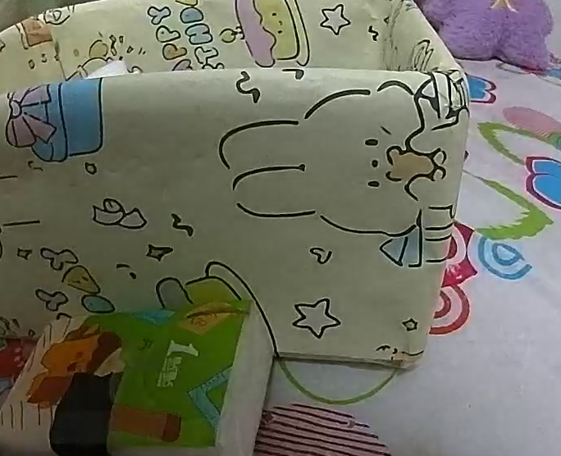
How far into the scene is the surface at (118, 340), counting from the camera? Give it in mm. Answer in JSON. -> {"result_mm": 136}
Need to know if the surface at (71, 339) is further from the camera than the surface at (105, 84). Answer in JSON. -> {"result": true}
How far back from the lens is the surface at (182, 137)? Give it in mm. Answer in JSON. -> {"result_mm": 114}
How far from the camera would you say the surface at (442, 112) is? Give it in mm. Answer in JSON. -> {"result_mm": 105}
Along the viewing direction, how far away is the surface at (438, 122)? Give it in mm. Answer in JSON. -> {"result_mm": 106}
Guess how far the surface at (206, 296) is from the lens. Give it in mm. Answer in JSON. -> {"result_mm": 147}
